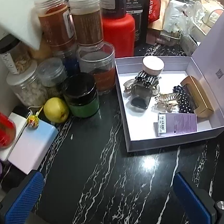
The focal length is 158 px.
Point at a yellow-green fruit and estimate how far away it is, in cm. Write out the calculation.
Position in the image: (56, 108)
Edge pixels: (46, 100), (66, 120)
Apparent size = √((66 - 46)² + (120 - 100)²) = 28 px
Physical size ≈ 6.2 cm
Distance from the camera = focal length · physical size / apparent size = 158 · 6.2 / 28 = 35.0 cm
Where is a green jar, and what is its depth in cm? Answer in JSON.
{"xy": [81, 98], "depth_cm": 30.2}
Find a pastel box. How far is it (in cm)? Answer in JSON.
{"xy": [32, 147], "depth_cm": 30.3}
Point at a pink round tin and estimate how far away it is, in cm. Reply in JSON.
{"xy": [153, 65], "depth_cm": 32.3}
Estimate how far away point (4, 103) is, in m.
0.326
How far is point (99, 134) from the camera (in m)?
0.343
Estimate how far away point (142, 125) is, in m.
0.342
